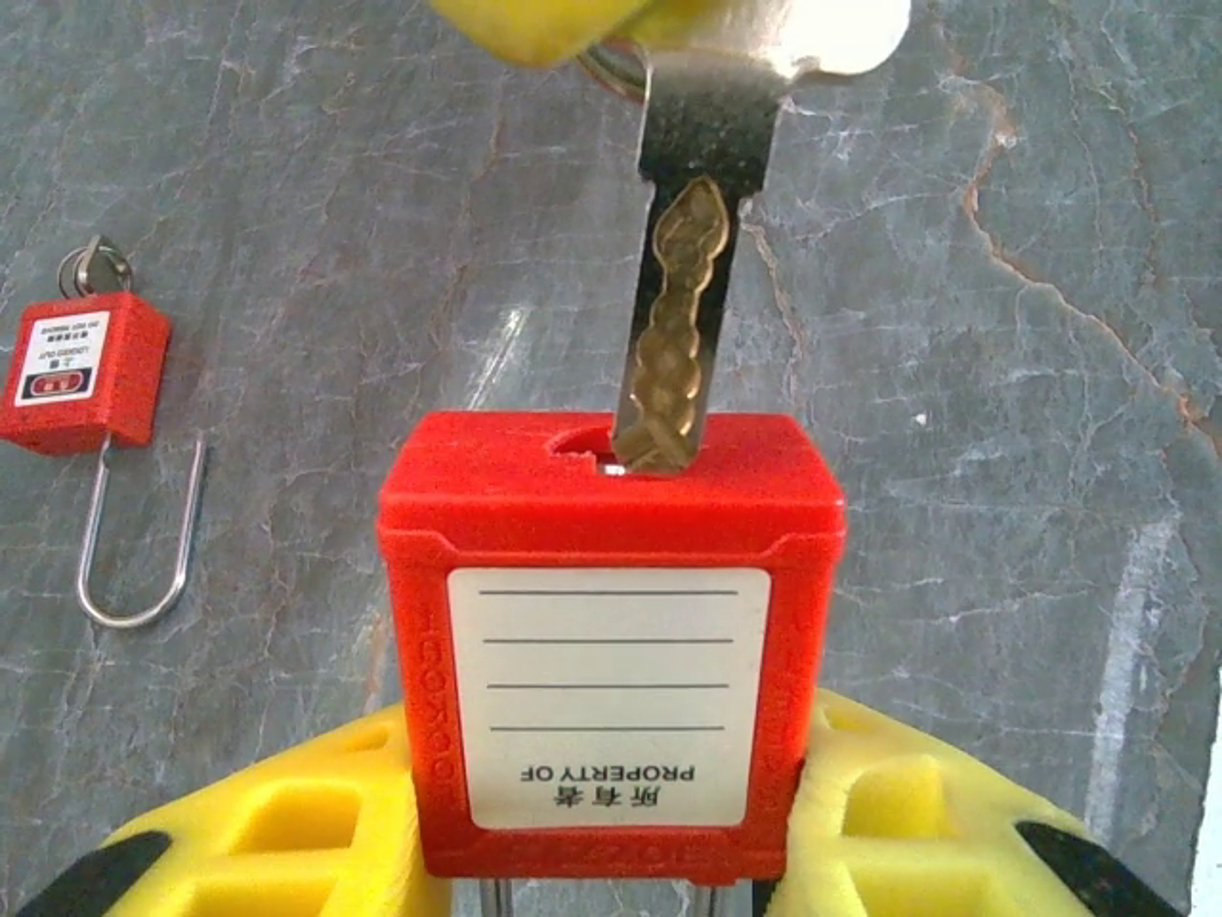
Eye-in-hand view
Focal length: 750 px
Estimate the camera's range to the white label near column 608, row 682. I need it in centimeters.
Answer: 6.5 centimeters.
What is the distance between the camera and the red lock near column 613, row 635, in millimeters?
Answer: 64 millimeters.
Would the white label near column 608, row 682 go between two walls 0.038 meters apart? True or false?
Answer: True.
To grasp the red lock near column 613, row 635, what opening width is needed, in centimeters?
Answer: 3.6 centimeters.
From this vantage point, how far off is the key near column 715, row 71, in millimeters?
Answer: 52 millimeters.
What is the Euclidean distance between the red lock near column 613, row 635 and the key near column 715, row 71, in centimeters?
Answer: 4.4 centimeters.
